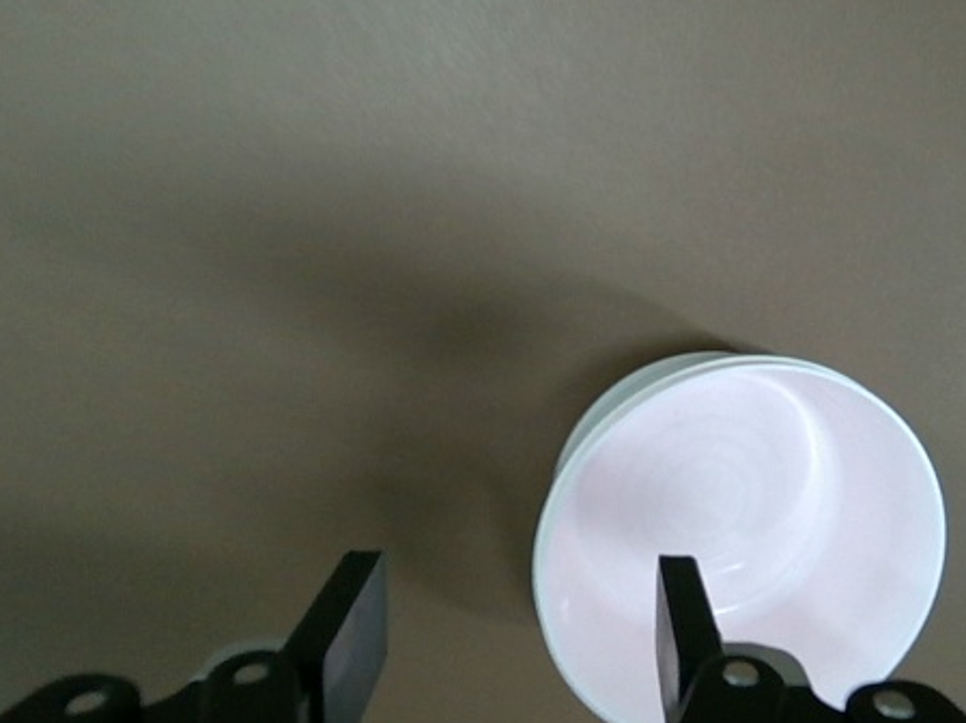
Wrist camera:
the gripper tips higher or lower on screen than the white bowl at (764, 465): lower
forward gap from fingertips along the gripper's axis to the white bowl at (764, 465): 4.4 inches
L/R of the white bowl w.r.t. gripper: right
